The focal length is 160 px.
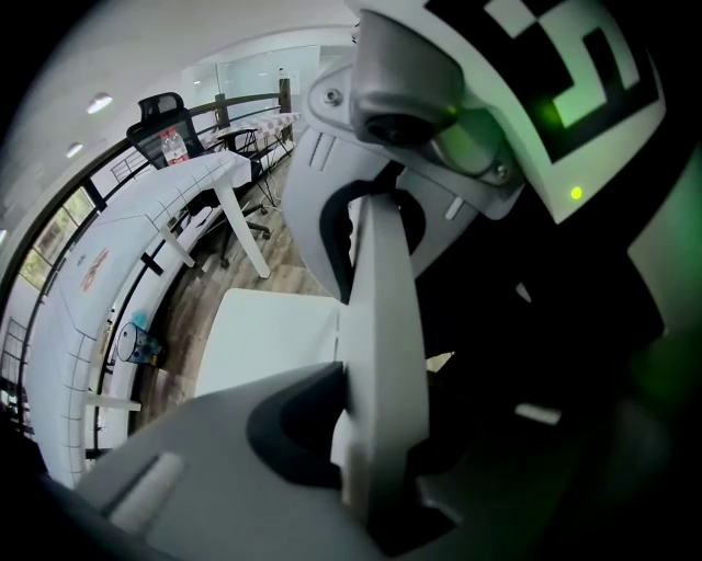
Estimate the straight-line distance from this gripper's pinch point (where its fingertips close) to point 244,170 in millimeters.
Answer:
772

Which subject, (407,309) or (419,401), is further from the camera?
(407,309)

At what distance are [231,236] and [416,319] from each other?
153.6 cm

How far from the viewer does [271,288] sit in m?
0.949

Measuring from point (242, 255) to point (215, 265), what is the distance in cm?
22.7

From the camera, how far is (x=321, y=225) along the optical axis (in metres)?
0.074

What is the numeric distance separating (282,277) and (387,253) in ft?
3.381

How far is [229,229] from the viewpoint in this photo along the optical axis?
1.027 meters

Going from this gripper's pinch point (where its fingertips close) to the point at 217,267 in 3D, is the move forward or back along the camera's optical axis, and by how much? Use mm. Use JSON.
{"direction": "forward", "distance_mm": 873}

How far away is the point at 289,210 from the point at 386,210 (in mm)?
60

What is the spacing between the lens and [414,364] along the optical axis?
6.1 centimetres

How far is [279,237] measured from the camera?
1.184m

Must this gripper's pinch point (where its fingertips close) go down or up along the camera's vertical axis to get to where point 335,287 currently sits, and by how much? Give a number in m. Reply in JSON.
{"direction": "up", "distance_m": 0.048}

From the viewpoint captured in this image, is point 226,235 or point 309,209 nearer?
point 309,209

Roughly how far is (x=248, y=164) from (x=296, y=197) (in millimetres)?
725

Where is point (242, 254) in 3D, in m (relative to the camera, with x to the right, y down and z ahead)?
(-0.811, -0.184, 1.056)

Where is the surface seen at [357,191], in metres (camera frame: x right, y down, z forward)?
(0.001, -0.037, 0.064)

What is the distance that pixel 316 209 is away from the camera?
68 millimetres

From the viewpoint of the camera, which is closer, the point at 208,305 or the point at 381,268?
the point at 381,268

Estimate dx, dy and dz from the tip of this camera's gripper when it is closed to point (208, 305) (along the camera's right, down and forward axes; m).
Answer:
(-0.940, 0.107, 0.736)

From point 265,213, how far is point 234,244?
0.421 meters

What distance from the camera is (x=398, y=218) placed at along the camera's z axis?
0.319 feet

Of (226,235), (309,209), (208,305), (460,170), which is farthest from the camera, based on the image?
(226,235)

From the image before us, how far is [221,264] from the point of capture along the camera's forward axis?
0.965m

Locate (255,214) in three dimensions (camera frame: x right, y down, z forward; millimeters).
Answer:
(-908, -600, 1308)

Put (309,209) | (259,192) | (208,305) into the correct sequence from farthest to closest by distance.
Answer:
(259,192) → (208,305) → (309,209)

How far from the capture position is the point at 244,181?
0.543m
